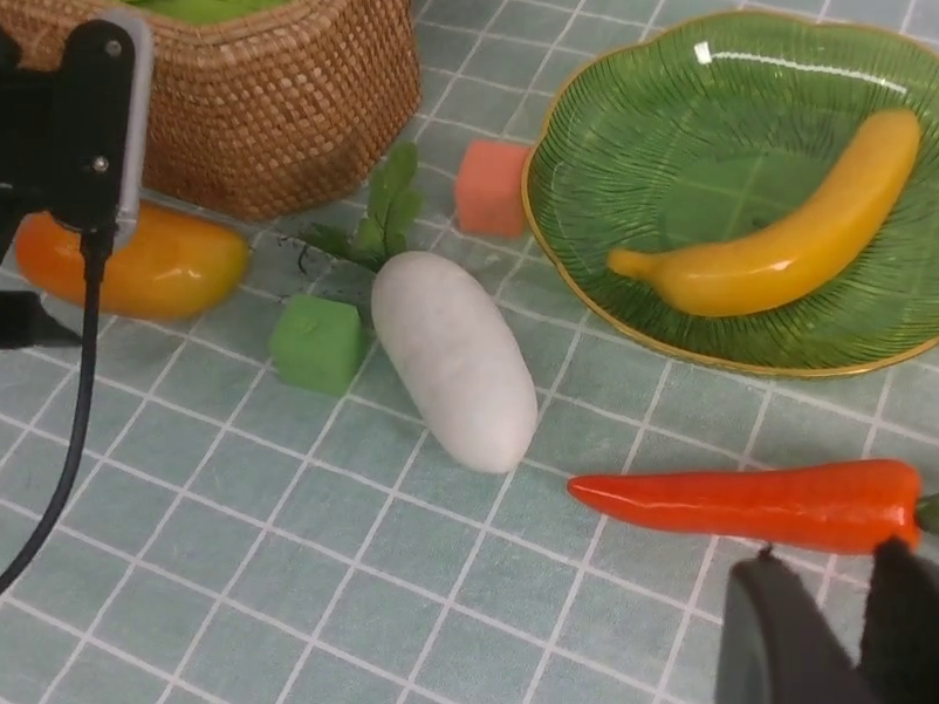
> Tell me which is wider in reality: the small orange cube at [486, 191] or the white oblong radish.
the white oblong radish
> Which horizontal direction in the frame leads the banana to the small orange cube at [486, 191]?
left
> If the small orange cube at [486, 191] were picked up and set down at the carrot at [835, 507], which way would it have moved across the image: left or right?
right
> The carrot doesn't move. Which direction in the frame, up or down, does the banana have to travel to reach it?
down
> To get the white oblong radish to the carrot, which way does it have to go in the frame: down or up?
down
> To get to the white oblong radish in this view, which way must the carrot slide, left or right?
left
